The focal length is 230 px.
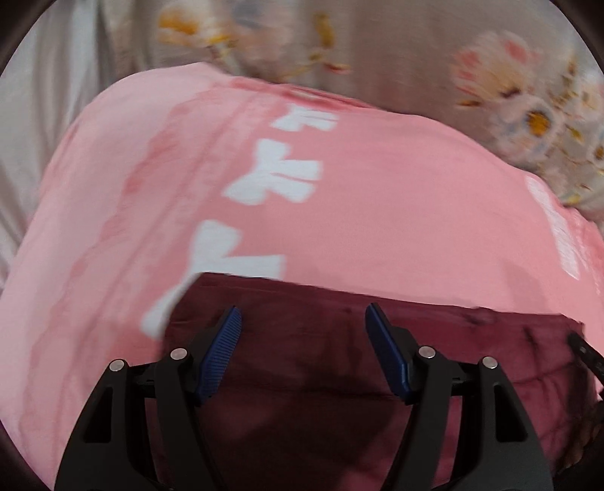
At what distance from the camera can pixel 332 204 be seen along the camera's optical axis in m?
0.25

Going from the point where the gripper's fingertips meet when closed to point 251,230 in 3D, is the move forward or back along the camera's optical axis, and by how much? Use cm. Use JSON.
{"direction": "forward", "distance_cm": 8.3}

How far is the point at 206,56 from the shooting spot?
1.029 feet

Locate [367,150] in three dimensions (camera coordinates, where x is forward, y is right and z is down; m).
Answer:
(0.303, 0.093, -0.135)

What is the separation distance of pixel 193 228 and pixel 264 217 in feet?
0.24

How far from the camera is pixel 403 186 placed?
0.27 meters

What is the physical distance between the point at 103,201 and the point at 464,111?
61.0 cm

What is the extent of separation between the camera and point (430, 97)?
1.047ft

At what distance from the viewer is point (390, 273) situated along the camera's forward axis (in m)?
0.20

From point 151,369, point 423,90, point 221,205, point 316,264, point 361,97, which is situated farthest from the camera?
point 361,97

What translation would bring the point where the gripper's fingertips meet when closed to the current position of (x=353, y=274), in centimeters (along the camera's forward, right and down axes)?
(6.7, 4.6, -0.9)

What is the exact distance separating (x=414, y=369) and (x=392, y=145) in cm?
32.7

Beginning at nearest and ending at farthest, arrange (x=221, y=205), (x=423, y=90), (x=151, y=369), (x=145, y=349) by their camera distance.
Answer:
(x=151, y=369), (x=145, y=349), (x=221, y=205), (x=423, y=90)

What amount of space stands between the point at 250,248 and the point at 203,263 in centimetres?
4.3

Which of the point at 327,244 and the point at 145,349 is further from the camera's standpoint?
the point at 327,244

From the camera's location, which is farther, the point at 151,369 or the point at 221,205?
the point at 221,205

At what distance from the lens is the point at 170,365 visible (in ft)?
0.21

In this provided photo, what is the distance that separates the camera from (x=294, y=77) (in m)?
0.36

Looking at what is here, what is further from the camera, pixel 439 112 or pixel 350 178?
pixel 439 112

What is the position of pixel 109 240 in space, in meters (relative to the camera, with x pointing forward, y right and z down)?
(0.188, -0.208, -0.005)

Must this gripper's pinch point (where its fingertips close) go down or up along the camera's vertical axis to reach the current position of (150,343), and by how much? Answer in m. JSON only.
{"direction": "down", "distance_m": 0.039}

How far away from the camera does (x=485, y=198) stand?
271 millimetres

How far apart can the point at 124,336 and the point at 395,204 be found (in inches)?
11.93

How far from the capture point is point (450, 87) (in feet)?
0.92

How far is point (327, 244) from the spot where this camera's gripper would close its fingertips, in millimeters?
95

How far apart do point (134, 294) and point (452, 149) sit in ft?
1.58

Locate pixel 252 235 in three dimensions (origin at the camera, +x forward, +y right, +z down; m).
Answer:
(0.211, -0.045, -0.009)
